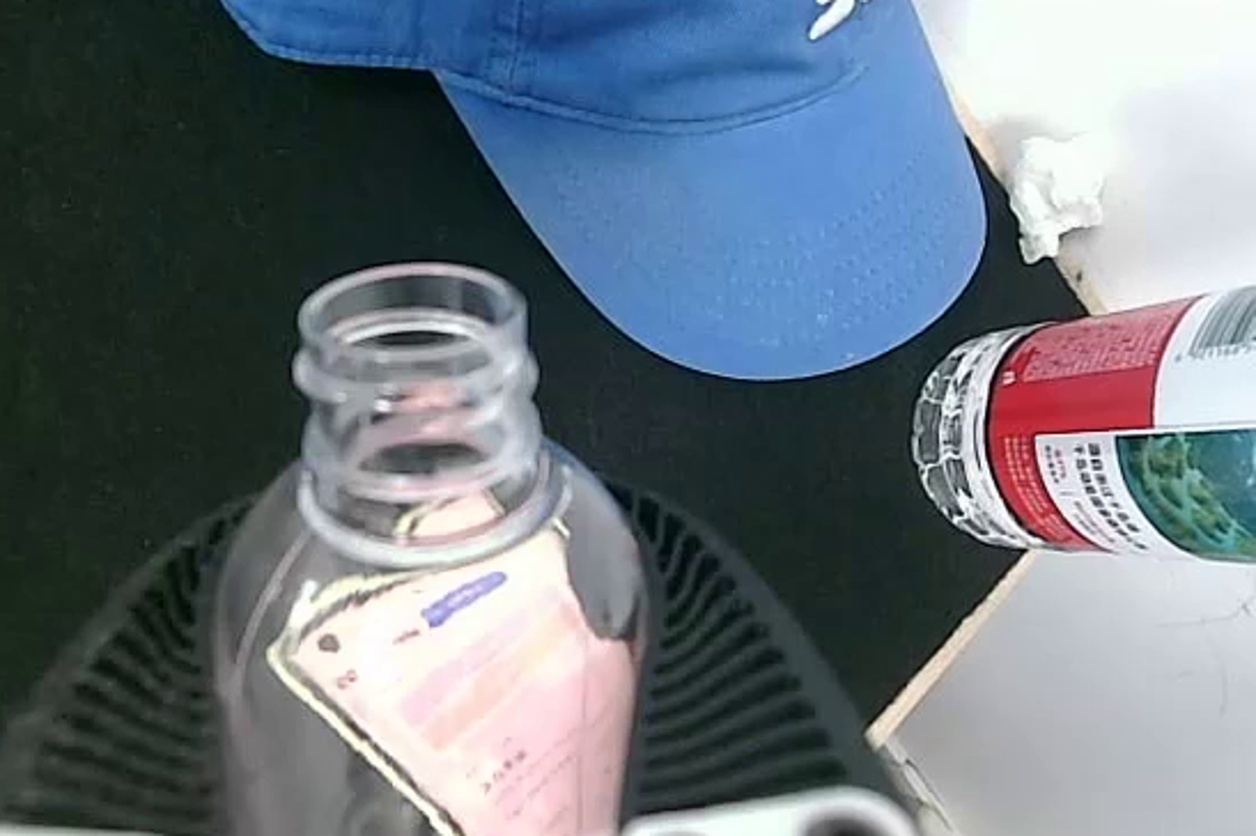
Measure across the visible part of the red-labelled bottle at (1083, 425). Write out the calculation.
Physical size ≈ 5.6 cm
Edges: (1083, 320), (1083, 552)
Size in pixels = 552 − 320 = 232 px
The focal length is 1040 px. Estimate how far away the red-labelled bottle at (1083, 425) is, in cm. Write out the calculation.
Depth = focal length × physical size / size in pixels = 1040 × 5.6 / 232 = 25.1 cm
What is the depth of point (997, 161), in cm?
31.0
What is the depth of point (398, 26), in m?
0.224
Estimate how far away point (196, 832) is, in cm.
8.7
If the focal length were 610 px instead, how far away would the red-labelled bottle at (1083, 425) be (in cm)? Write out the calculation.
Depth = focal length × physical size / size in pixels = 610 × 5.6 / 232 = 14.7 cm
